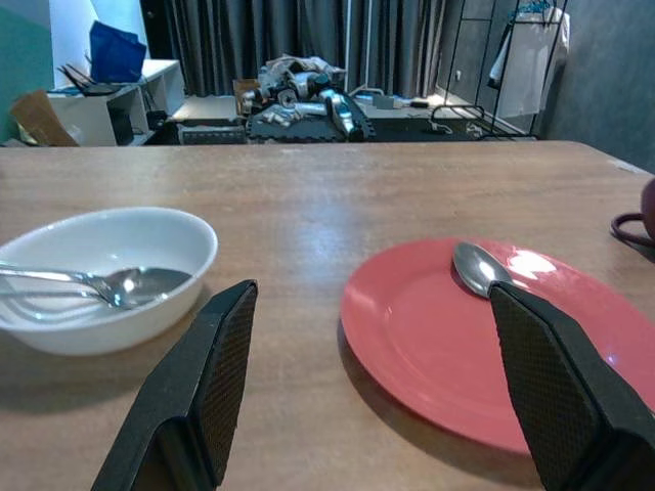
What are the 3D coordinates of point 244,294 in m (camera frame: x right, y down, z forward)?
(-0.020, 0.013, 0.097)

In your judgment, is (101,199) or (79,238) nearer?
(79,238)

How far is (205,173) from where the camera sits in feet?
1.79

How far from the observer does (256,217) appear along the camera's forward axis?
0.43 m

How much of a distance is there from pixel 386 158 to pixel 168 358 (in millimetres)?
569

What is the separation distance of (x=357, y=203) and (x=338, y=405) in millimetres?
282

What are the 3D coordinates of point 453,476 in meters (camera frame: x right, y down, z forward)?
(0.057, 0.109, 0.191)

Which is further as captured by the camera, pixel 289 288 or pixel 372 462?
pixel 289 288

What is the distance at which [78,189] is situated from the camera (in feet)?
1.60

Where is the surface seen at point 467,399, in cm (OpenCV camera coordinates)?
(7.4, 8.5, 22.1)

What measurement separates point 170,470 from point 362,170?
0.52m

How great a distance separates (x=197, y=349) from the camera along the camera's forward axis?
0.08 m

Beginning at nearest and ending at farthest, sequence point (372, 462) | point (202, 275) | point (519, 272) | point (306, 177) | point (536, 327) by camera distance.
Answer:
point (536, 327), point (372, 462), point (202, 275), point (519, 272), point (306, 177)

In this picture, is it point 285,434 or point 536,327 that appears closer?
point 536,327

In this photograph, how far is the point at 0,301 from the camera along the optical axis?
0.808 feet

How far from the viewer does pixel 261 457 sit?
0.638ft

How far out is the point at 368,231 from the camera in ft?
1.32

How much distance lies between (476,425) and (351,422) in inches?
2.40

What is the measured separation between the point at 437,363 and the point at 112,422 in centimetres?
17.7

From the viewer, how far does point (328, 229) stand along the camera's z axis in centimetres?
40.7

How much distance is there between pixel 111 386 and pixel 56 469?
0.05 m

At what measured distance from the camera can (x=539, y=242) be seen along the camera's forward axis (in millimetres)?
392

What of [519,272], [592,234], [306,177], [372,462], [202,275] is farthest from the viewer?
[306,177]
